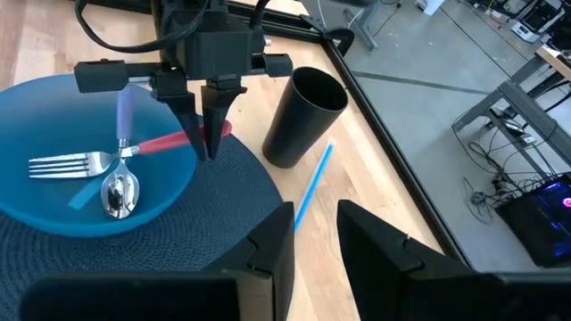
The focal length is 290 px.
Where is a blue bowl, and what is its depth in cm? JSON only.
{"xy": [56, 119], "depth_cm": 28.3}
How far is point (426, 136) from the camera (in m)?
2.29
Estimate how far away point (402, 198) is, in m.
0.48
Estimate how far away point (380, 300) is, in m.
0.07
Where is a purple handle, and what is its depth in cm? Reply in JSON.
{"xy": [126, 102], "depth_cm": 29.7}
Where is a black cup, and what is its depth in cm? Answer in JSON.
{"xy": [312, 106], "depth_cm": 31.8}
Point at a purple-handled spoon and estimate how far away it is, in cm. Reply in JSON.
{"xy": [119, 186], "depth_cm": 28.4}
